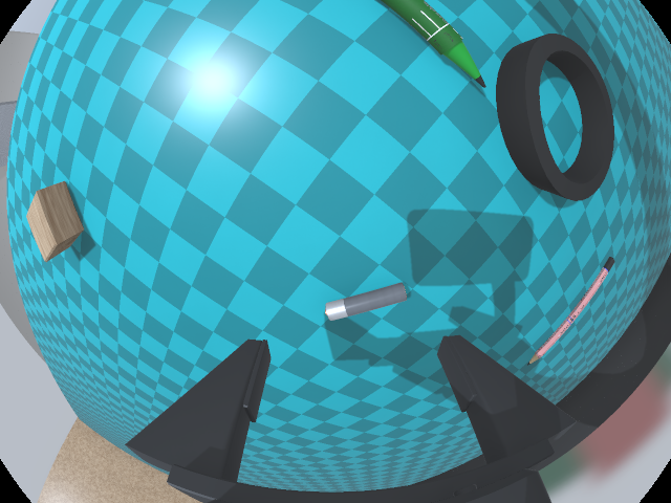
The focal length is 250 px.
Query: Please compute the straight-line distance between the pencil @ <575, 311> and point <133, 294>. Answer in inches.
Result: roughly 15.1in
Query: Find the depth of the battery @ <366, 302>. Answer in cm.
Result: 12.7cm from the camera.
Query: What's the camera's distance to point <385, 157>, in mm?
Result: Estimated at 106mm.
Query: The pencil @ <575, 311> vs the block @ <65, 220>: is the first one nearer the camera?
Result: No
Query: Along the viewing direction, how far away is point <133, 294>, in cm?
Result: It's roughly 13.7cm from the lens.
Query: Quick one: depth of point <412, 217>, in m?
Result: Depth: 0.118m.
